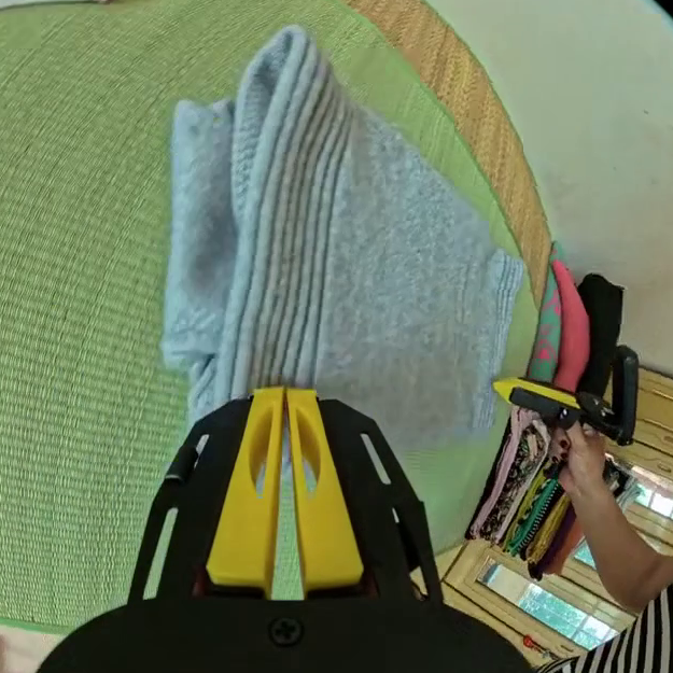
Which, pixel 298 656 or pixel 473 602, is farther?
pixel 473 602

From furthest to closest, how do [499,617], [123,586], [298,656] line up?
[499,617] > [123,586] > [298,656]

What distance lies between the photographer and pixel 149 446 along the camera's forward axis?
135 millimetres

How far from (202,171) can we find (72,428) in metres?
0.15

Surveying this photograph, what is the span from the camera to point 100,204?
0.360 ft

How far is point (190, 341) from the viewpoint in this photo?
0.477 feet

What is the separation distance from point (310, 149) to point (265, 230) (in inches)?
2.48

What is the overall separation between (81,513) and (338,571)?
152 millimetres

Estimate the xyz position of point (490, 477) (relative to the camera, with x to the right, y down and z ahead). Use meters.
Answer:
(0.347, 0.284, 0.573)

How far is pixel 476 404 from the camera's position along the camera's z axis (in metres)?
0.39

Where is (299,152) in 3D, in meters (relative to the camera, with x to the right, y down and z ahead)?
(-0.017, -0.109, 0.164)

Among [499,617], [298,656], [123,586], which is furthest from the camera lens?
[499,617]

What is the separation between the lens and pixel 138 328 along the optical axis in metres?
0.13

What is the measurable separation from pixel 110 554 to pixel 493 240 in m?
0.51

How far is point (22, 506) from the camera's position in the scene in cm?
8.1

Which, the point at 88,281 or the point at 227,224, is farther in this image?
the point at 227,224

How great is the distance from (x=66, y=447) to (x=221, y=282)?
119 mm

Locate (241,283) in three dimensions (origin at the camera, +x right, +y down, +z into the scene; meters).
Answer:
(-0.050, -0.030, 0.159)

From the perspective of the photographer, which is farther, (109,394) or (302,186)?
(302,186)

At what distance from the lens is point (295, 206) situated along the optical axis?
0.543 feet

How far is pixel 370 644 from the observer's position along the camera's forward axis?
0.04 metres

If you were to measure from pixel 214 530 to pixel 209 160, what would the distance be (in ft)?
0.55

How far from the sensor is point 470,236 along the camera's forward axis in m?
0.32
